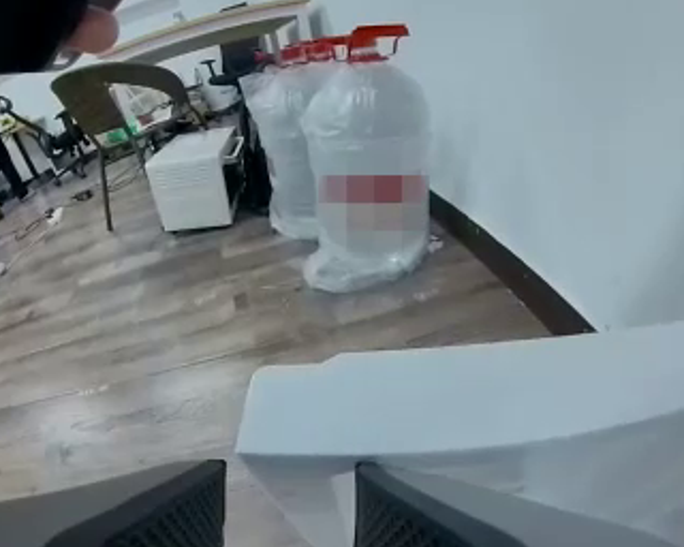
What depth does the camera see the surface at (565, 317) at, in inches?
Roughly 22.4 inches from the viewpoint.
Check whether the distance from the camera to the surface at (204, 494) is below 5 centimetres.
No
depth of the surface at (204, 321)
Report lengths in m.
Approximately 0.702 metres.
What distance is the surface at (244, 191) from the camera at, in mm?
1153 millimetres.
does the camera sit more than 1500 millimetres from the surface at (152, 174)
No
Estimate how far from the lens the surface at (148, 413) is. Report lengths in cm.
It's 50.4 centimetres away.
